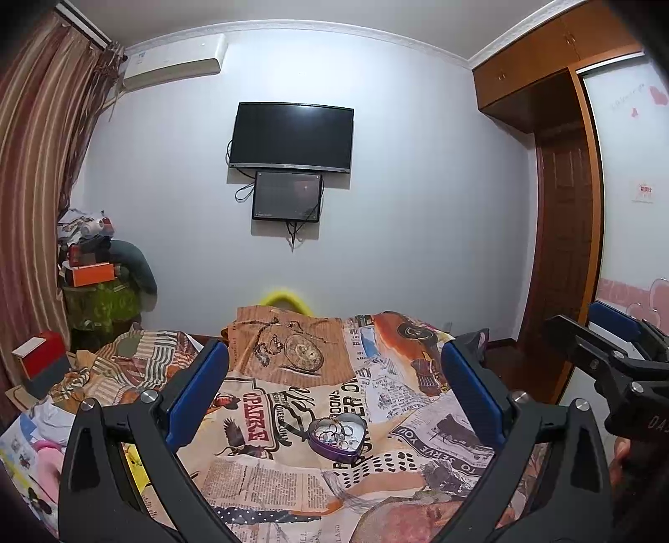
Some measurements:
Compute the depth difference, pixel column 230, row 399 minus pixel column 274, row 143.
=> -0.93 m.
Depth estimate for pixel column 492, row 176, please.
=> 1.69 m.
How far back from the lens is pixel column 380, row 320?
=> 1.00 m.
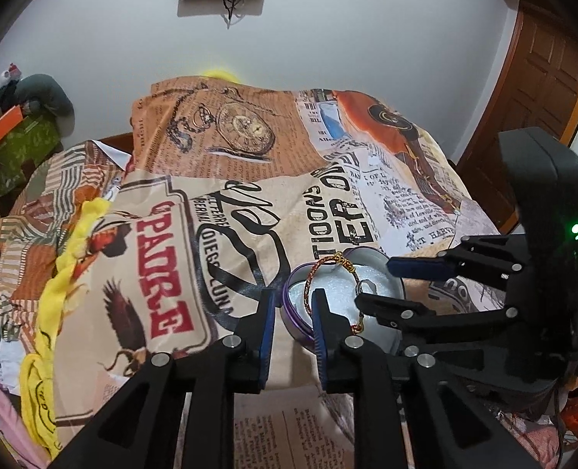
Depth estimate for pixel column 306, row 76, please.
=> 1.11 m.
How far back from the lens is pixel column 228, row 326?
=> 0.18 m.
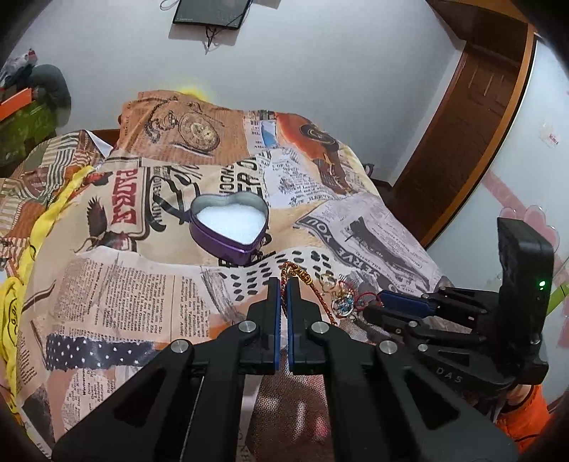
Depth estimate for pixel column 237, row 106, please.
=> 1.25 m.
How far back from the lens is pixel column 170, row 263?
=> 0.21 m.
